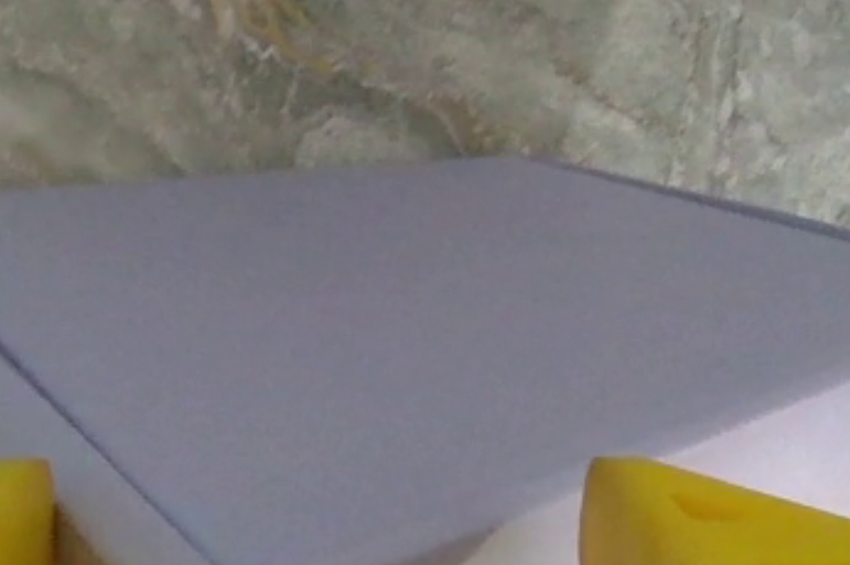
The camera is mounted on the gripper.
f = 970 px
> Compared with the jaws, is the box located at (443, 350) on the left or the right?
right
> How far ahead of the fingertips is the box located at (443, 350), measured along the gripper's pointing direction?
4.4 cm
